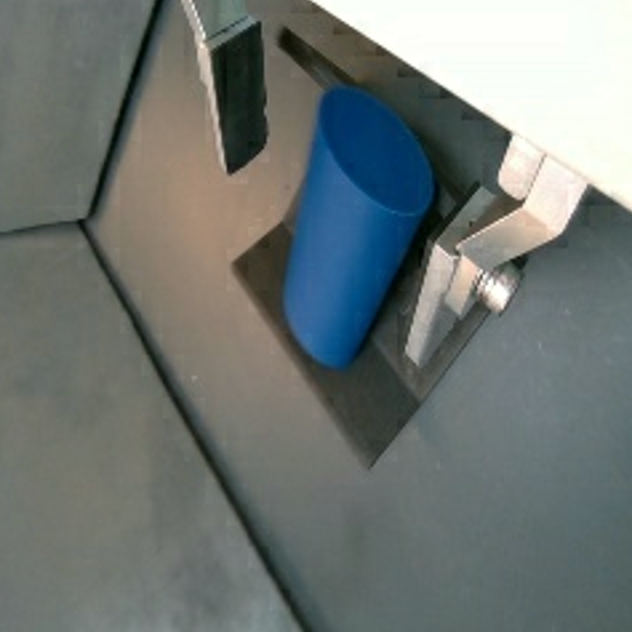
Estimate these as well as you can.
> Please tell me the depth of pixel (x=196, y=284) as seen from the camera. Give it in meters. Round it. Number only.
0.32
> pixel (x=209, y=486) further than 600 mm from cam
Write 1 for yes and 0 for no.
0
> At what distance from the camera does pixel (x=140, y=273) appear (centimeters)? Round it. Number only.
35
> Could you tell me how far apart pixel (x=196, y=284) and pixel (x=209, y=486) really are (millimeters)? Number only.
116
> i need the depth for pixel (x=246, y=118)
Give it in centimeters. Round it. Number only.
15
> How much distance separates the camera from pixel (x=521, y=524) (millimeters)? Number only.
215
